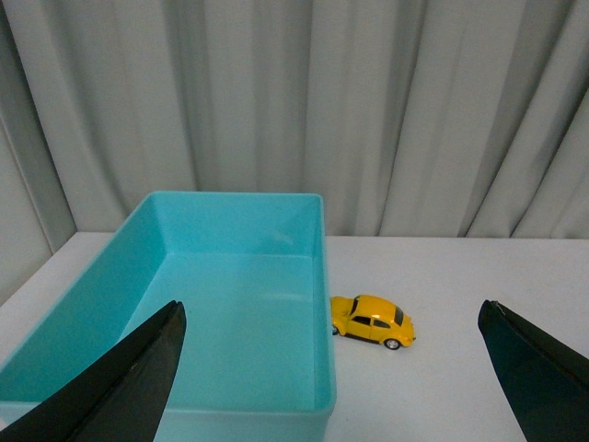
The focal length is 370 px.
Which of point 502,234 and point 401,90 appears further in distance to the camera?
point 502,234

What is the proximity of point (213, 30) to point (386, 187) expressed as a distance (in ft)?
1.055

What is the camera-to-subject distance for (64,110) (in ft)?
1.584

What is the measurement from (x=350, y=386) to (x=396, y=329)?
7.8 cm

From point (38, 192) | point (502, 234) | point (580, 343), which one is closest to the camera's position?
point (580, 343)

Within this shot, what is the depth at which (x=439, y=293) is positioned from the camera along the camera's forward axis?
495 mm

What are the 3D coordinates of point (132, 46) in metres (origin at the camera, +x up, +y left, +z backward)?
(0.214, 0.192, -0.434)

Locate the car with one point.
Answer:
[372, 321]

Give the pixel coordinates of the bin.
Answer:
(323, 275)

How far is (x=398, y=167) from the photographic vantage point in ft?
1.737

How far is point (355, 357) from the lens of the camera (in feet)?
1.316

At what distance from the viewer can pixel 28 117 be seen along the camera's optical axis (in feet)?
1.611

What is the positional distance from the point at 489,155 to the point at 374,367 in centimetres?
34.7

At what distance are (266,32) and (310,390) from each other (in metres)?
0.406

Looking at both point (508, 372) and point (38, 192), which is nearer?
point (508, 372)

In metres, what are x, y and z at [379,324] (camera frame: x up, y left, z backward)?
(-0.106, -0.092, -0.397)

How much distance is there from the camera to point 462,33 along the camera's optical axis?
0.422 meters

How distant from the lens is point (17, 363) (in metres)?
0.269

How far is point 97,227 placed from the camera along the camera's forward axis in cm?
60.5
